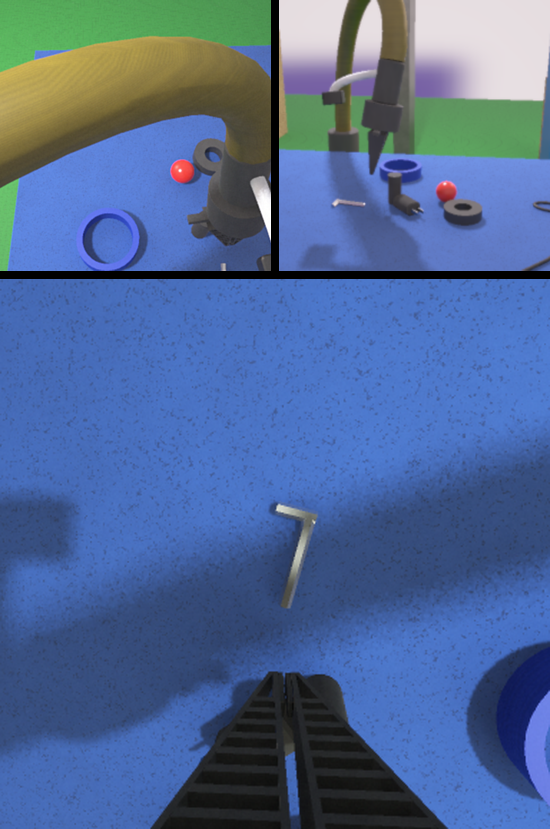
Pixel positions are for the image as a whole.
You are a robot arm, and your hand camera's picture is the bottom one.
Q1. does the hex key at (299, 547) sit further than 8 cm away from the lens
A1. Yes

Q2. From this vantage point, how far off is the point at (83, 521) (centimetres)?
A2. It's about 20.1 cm away.

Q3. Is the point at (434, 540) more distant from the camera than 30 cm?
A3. No

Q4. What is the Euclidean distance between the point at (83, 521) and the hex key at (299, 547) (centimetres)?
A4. Roughly 14.0 cm in a straight line.

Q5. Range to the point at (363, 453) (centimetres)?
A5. It's roughly 18.1 cm from the lens.

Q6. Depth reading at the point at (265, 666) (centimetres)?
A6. Approximately 19.9 cm.

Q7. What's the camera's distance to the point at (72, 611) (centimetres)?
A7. Roughly 20.8 cm from the viewpoint.

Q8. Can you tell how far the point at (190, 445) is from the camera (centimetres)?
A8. Maybe 19.0 cm.

